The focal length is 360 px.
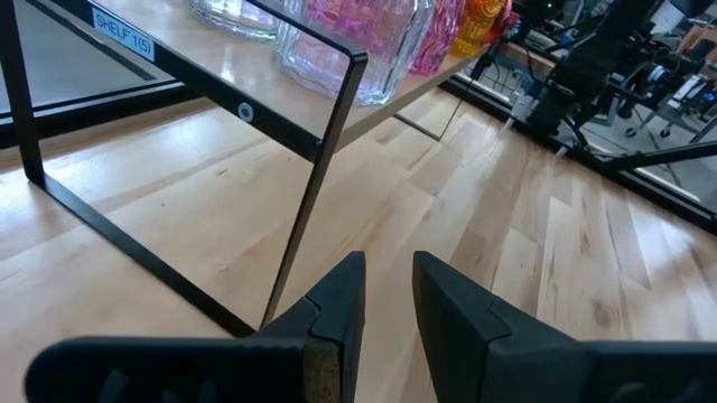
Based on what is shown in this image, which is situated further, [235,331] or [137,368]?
[235,331]

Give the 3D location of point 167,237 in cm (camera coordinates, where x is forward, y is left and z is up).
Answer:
(25.2, 13.5, -2.3)

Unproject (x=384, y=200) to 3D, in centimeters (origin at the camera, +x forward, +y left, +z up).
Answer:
(37.2, -2.4, 0.4)

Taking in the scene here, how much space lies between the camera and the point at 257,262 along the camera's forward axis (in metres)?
0.26

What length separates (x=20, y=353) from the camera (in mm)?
175

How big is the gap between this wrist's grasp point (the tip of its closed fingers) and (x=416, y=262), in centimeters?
1.4

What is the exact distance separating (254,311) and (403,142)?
1.057ft

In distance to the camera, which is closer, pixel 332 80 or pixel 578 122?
pixel 332 80

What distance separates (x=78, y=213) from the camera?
0.24 metres

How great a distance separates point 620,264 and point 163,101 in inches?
21.74

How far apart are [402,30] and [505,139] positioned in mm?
531

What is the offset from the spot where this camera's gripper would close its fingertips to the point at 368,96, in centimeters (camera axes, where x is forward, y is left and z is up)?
(5.6, 0.7, 6.8)

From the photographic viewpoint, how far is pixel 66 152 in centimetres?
27.8

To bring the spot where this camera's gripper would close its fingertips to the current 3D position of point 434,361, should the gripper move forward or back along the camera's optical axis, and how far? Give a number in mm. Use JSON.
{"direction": "back", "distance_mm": 24}

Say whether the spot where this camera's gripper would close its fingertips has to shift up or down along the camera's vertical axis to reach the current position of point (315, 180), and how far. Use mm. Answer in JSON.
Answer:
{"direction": "up", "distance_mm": 28}

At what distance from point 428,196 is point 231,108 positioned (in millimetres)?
296

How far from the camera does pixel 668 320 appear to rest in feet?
1.25

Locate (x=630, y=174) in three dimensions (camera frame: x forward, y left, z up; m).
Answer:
(0.657, -0.492, 0.056)

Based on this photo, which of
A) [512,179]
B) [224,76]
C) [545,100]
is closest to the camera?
[224,76]

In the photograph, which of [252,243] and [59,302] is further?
[252,243]

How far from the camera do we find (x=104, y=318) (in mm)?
199

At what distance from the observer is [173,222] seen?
0.26 metres

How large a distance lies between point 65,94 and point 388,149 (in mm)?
324

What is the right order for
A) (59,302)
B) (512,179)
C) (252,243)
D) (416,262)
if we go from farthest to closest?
(512,179) > (252,243) > (59,302) > (416,262)

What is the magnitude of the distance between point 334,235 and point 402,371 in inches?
4.78

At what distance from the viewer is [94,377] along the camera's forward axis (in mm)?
35

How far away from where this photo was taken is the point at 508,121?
692 mm
